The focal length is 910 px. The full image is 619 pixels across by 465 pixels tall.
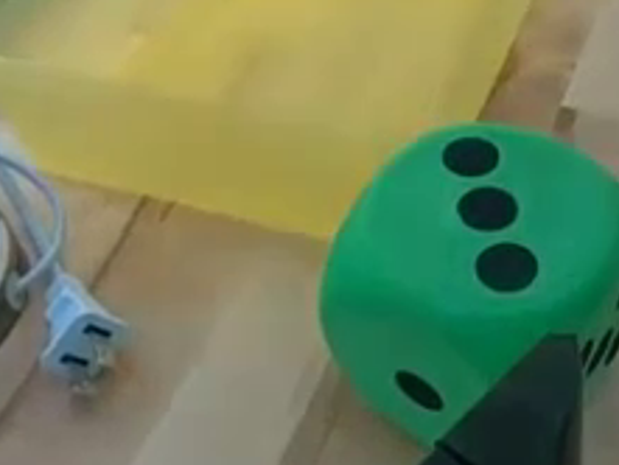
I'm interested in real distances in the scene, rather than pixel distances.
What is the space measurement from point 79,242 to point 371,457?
0.144m

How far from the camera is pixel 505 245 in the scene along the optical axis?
24.1cm

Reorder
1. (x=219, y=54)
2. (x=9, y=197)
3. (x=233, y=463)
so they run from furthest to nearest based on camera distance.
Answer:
(x=219, y=54) → (x=9, y=197) → (x=233, y=463)

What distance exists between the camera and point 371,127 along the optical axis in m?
0.390

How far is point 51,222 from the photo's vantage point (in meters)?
0.372

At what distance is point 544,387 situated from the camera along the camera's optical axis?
0.085 m

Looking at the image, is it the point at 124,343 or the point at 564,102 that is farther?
the point at 564,102

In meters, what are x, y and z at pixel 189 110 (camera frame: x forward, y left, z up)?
(0.318, 0.038, 0.041)

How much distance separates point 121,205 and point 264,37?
11.2 cm

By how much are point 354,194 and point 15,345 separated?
0.412 feet

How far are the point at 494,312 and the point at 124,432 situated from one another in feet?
0.454

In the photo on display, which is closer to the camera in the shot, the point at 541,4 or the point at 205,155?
the point at 205,155

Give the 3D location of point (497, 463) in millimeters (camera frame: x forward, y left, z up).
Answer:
(70, -15, -18)

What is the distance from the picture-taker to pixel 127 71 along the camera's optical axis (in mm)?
430

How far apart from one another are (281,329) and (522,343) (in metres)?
0.118

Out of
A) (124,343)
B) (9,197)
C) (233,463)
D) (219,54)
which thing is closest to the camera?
(233,463)

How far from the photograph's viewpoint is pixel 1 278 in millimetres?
345

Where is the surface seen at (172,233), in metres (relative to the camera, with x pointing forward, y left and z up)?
(0.366, 0.049, 0.000)

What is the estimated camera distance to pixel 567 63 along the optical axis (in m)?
0.406

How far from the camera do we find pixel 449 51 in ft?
1.369

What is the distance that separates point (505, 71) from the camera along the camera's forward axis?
40.6 centimetres

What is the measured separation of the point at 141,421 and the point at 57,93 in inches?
4.57

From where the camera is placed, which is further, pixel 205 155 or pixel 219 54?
pixel 219 54
